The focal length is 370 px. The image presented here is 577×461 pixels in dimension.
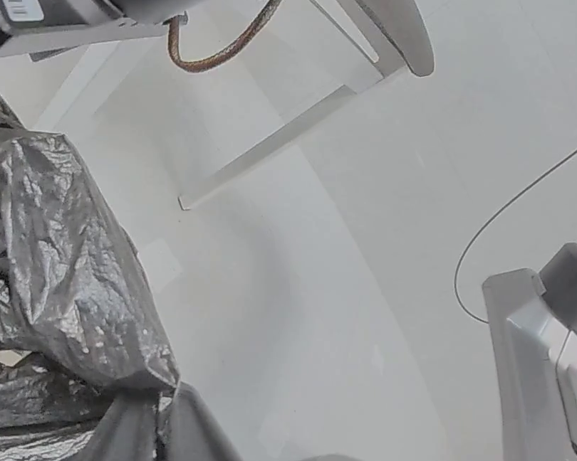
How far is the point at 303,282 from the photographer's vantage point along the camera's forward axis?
0.919 metres

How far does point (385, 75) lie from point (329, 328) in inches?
26.04

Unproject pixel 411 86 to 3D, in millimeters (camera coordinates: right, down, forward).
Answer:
(381, -409, 1079)

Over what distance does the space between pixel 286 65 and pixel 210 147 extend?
492mm

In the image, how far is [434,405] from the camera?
4.874ft

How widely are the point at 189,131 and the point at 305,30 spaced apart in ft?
1.666

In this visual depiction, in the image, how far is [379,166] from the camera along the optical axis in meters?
1.207

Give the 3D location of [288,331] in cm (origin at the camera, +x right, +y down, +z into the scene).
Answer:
(0.7, 21.3, 79.4)

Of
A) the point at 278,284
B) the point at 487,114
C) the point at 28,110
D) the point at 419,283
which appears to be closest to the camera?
the point at 28,110

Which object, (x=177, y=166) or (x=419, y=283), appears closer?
(x=177, y=166)

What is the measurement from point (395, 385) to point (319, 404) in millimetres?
504

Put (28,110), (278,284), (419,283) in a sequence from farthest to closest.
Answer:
(419,283), (278,284), (28,110)

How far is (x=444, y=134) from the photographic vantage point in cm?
111.1

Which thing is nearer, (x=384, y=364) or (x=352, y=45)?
(x=352, y=45)

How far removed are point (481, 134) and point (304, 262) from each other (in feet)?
2.135

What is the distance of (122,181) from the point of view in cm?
53.9

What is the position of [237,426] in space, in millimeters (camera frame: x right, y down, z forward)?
(-66, 323, 577)

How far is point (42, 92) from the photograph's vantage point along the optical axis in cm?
45.0

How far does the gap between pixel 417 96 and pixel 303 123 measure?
718mm

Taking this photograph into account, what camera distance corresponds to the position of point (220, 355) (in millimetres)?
601

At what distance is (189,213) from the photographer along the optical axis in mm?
656

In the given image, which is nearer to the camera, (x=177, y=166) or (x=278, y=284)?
(x=177, y=166)

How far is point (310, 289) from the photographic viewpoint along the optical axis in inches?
36.98
